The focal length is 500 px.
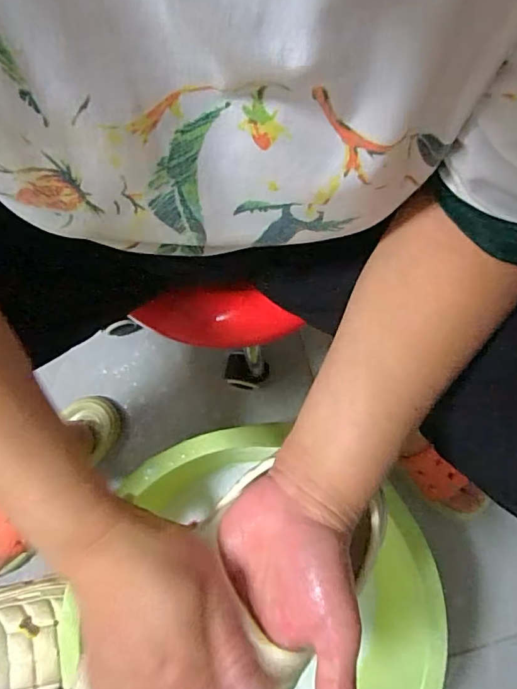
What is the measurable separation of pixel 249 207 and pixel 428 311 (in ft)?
0.374

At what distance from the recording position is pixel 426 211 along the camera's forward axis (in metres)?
0.285

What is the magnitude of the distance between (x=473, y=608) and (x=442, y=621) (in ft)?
0.641

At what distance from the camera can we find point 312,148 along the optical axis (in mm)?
222

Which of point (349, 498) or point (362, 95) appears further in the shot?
point (349, 498)

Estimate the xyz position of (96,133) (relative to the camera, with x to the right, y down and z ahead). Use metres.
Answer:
(-0.068, -0.089, 0.207)

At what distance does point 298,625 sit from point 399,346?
15.6 cm

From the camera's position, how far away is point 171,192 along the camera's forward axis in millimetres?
248

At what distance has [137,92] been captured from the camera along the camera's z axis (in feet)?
0.657

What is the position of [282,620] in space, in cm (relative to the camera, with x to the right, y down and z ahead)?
(1.2, 14.4, 26.2)

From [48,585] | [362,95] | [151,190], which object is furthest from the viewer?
[48,585]

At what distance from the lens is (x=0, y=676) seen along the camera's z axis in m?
0.545

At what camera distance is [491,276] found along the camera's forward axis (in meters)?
0.271

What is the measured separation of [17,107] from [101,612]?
0.782ft

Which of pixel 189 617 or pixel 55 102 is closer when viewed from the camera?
pixel 55 102

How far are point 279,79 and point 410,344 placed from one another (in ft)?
0.509

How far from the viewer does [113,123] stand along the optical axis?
207mm

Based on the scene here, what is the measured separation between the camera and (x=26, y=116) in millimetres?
192

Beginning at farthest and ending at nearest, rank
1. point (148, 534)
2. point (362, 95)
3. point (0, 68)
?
point (148, 534) → point (362, 95) → point (0, 68)

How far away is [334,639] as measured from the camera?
0.797ft

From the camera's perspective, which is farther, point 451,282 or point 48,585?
point 48,585

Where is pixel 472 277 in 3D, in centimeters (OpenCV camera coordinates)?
(11.7, -3.7, 27.2)

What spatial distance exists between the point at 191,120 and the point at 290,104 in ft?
0.152
